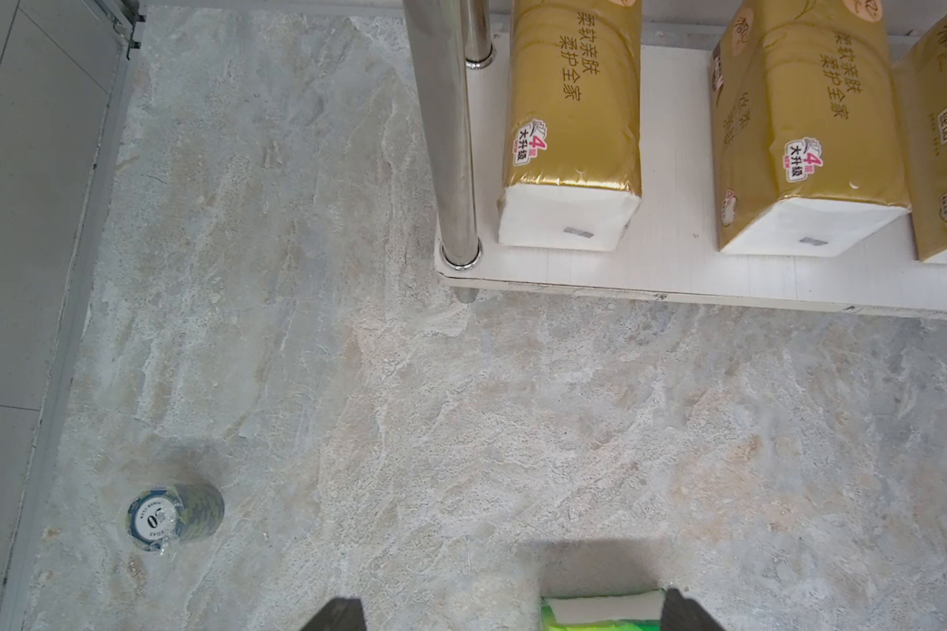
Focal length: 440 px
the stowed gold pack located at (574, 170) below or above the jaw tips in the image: Above
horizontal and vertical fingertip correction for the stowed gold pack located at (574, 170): Right 1.3 inches and up 2.6 inches
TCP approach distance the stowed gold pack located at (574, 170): 8.0 inches
